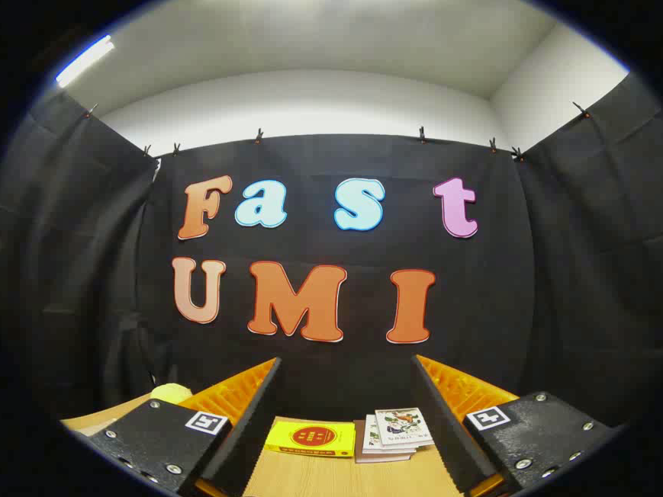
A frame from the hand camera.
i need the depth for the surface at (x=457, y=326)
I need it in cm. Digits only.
78.0
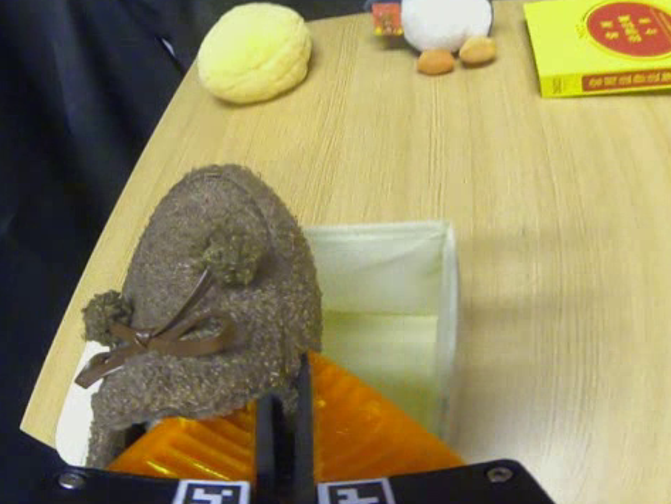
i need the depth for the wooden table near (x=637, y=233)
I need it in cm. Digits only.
37.3
